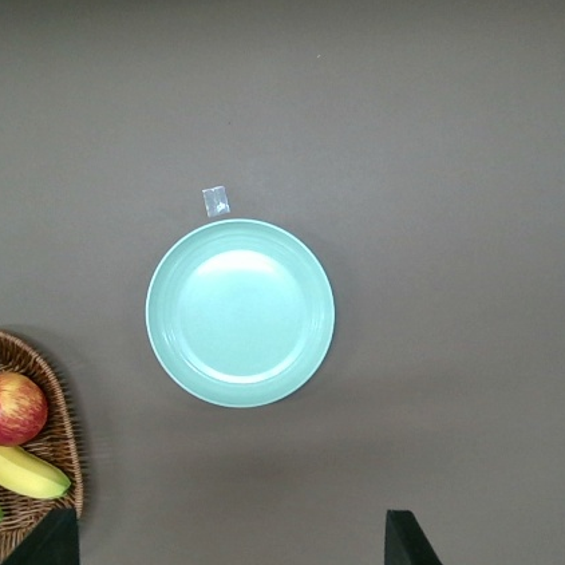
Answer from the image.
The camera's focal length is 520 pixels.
the red-yellow apple located at (4,413) left/right from fingers ... Left by 0.247 m.
the red-yellow apple located at (4,413) depth (from camera) ... 0.506 m.
the plate located at (240,299) along-axis offset from the jaw tips ... 0.403 m.
